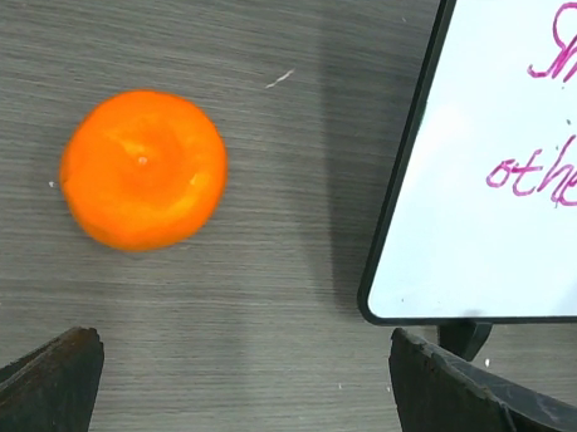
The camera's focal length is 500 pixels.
Since the orange near (143, 170) won't move, the board near (519, 245) must go to the left in the image to meet it.
The orange near (143, 170) is the target; the vertical direction the board near (519, 245) needs to travel in the image is up.
